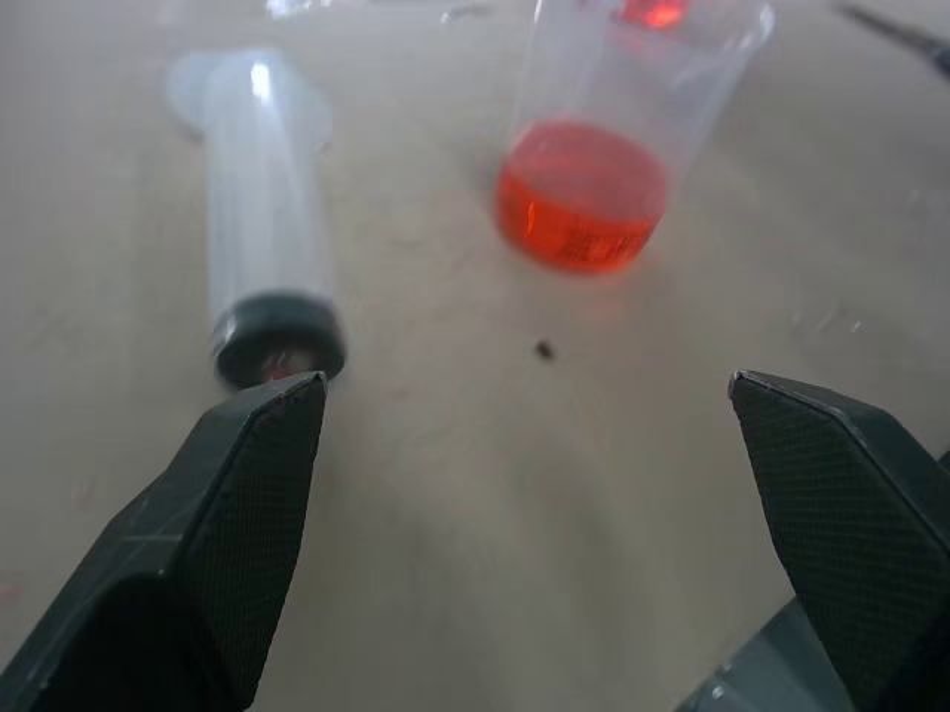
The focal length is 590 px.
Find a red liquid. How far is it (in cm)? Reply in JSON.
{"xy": [604, 215], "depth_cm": 18.8}
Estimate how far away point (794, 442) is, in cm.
8.2
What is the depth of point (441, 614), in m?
0.12
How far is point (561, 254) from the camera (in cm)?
19.2
